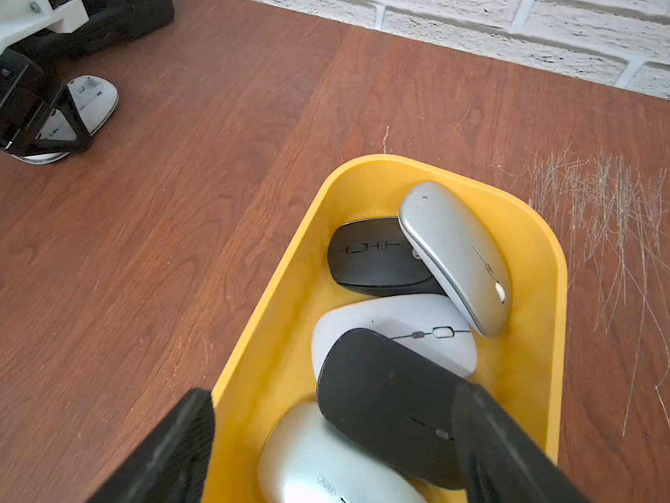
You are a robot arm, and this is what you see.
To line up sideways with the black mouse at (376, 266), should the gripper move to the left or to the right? Right.
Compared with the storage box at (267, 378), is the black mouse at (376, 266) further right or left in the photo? Right.
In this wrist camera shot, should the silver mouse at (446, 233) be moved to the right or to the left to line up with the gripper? Left.
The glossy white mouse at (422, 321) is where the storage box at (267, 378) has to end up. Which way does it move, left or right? Right.
